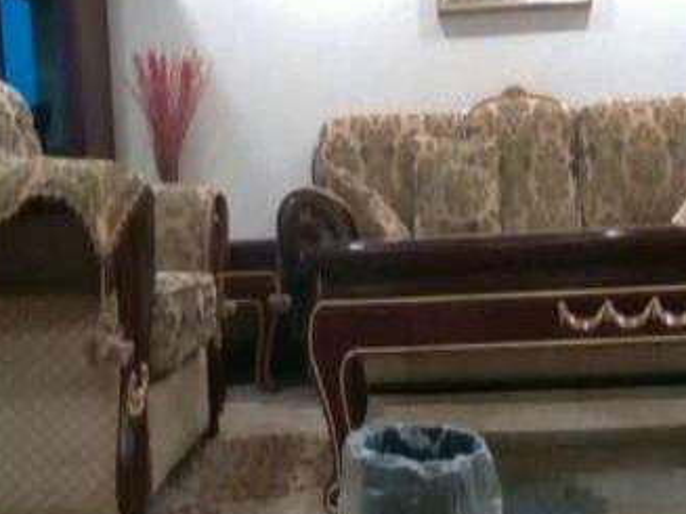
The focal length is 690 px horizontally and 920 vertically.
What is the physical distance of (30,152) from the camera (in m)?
2.25

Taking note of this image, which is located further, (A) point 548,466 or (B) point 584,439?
(B) point 584,439

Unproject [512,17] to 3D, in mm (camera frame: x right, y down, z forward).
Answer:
(868, -917, 3587)

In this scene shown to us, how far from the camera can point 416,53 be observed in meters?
3.61

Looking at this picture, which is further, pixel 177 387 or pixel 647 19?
pixel 647 19

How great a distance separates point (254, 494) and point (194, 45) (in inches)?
92.82

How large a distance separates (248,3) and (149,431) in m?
2.38

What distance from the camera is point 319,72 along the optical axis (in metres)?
3.63

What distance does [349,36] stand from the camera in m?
3.63

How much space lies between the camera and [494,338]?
163.2cm

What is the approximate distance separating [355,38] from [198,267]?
1749 mm

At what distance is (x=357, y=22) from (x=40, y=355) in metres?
2.51

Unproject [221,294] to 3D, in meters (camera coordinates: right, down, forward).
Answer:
(-0.424, 0.097, 2.348)

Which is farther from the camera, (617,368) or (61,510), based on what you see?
(617,368)

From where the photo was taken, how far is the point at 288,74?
3643 millimetres

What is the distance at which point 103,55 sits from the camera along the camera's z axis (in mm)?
3589

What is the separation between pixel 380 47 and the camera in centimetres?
362.0

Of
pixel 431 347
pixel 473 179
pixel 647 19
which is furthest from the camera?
pixel 647 19

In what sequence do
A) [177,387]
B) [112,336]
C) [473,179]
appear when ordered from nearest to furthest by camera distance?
[112,336] < [177,387] < [473,179]

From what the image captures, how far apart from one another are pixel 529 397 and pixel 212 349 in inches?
48.96

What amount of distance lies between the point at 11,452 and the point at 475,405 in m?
1.68

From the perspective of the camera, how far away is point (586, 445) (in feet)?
6.76

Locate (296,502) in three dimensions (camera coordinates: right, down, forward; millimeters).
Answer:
(-122, 478, 1735)
